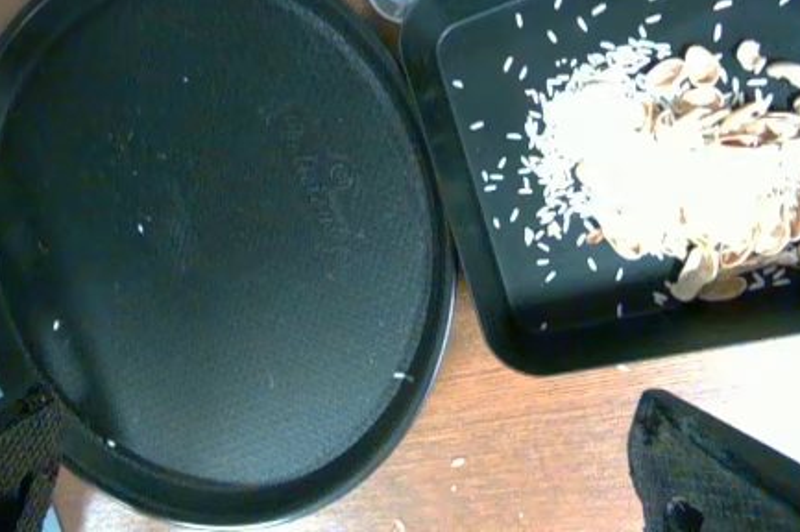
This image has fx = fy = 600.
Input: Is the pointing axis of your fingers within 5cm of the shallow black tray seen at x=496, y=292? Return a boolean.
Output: false
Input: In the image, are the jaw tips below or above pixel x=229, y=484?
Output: above
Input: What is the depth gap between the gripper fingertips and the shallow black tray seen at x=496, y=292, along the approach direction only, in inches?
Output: around 8in
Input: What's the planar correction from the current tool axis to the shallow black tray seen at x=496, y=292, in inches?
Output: right 3in, down 4in
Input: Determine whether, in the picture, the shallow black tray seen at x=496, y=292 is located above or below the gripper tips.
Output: above
